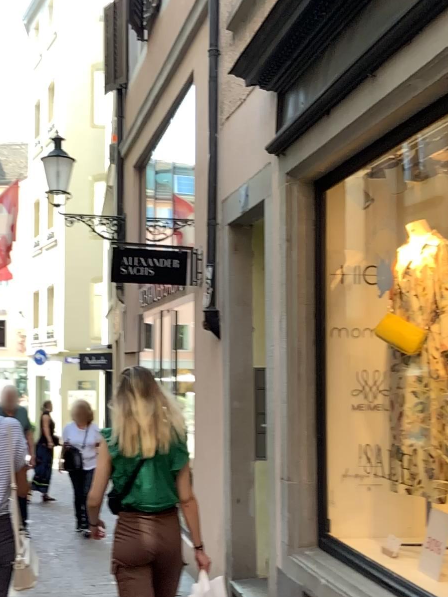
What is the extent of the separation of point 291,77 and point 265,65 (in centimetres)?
16

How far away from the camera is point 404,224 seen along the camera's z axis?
13.9 feet

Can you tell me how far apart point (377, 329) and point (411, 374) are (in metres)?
0.37

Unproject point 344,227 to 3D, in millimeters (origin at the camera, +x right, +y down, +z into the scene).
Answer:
(665, -390, 4558)

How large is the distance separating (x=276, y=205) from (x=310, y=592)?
6.74 feet

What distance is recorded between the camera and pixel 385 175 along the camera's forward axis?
14.4 feet

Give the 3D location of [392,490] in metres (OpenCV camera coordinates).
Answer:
(0.87, 1.00, 4.15)

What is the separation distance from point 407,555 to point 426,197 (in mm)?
1794

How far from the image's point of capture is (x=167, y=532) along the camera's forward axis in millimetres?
3539

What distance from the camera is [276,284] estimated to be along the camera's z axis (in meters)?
4.52

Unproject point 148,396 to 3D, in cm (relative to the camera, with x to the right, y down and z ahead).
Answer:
(-33, 44, 353)

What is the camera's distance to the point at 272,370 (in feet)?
14.8

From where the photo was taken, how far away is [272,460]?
4.52 metres

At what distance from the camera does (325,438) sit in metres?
4.58

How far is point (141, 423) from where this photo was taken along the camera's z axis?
137 inches

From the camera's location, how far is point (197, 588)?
12.1 ft
